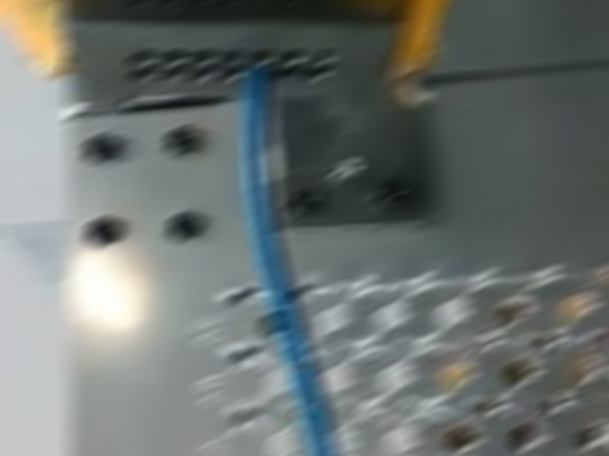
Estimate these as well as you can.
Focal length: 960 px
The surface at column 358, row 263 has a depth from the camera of 32.9 centimetres.
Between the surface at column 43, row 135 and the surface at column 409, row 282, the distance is 15.9 centimetres.
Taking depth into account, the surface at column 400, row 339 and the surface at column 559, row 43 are 11.5 centimetres apart.
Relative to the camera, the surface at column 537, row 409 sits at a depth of 31.9 centimetres.
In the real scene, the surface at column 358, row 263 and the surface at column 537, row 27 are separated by 10.2 centimetres, point to point.
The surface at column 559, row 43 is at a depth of 33.2 centimetres.
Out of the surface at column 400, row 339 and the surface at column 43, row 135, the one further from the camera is the surface at column 43, row 135.
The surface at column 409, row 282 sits 32.7 centimetres from the camera.
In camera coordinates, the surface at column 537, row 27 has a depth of 33.3 centimetres.
